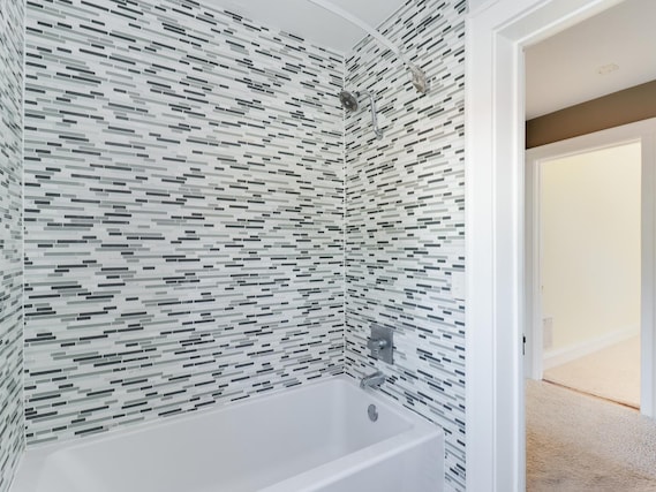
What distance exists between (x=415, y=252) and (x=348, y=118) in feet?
3.16

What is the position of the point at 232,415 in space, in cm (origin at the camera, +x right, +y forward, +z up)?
(-46, 170, -83)

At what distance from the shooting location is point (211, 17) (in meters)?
1.67

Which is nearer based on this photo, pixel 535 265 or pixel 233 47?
pixel 233 47

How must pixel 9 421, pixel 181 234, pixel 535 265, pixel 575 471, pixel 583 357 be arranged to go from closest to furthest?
pixel 9 421
pixel 181 234
pixel 575 471
pixel 535 265
pixel 583 357

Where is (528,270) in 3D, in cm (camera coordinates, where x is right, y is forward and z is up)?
(188, 316, -23)

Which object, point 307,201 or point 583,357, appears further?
point 583,357

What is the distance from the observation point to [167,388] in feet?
5.20

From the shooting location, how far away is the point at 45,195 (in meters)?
1.37

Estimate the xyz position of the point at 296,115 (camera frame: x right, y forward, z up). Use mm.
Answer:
(-169, 1913, 719)

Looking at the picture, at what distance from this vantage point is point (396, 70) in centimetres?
172

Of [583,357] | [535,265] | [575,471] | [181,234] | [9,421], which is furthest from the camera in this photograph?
[583,357]

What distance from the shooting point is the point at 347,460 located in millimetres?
1266

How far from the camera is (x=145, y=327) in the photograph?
5.03 ft

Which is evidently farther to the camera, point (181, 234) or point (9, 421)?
point (181, 234)

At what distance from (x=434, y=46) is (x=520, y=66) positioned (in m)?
0.39

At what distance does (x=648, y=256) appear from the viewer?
246 cm

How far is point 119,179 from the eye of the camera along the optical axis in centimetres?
148

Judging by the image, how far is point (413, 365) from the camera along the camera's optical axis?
5.27ft

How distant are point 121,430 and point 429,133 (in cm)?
184

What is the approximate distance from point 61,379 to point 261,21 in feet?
6.09

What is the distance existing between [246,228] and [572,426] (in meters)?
2.61

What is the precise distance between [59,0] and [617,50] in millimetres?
2924
